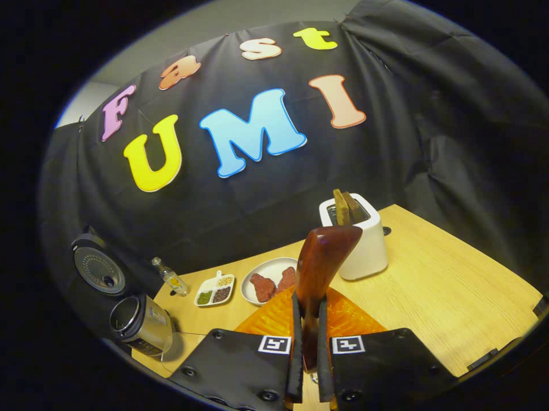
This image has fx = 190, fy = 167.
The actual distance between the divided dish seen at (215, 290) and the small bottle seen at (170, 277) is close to 19.1 cm.
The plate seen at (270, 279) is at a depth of 49.5 cm.
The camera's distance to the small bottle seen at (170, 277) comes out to 56.0 cm.
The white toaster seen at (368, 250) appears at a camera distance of 33.4 cm.
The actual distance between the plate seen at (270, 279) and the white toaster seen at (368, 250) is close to 30.0 cm.
